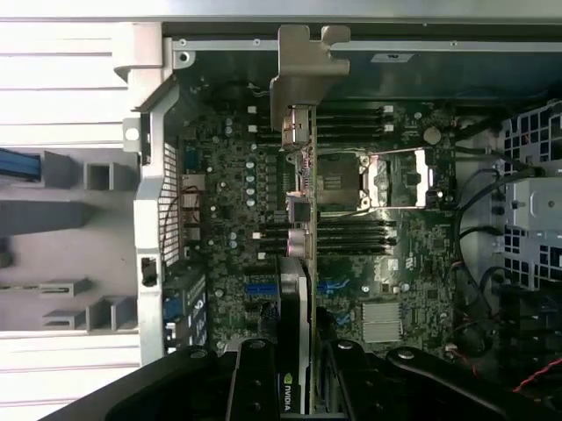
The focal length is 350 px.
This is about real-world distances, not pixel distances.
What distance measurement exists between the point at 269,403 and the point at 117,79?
1.369 feet

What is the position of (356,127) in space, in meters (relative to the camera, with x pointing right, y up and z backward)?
(0.085, 0.097, -0.385)

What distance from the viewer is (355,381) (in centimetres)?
8.5

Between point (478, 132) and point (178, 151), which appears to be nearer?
point (178, 151)

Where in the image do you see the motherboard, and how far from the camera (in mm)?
[229, 202], 384 mm

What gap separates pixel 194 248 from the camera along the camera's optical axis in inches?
14.89

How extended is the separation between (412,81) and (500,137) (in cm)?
16.3

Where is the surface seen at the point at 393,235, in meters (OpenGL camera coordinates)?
(0.128, -0.024, -0.391)

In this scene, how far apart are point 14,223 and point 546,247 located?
49.0 centimetres

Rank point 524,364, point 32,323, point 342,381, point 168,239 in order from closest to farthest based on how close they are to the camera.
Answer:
point 342,381
point 168,239
point 524,364
point 32,323

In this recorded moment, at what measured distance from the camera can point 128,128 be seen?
245mm

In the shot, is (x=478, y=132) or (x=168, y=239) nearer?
(x=168, y=239)

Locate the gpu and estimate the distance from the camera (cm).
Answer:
(294, 299), 13.5 cm

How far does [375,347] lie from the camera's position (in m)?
0.39

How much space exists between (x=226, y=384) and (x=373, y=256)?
0.32 meters

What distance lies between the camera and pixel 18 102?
1.282ft

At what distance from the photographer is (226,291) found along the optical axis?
0.39 m

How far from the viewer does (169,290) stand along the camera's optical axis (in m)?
0.27

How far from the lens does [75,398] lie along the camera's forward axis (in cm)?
39.8
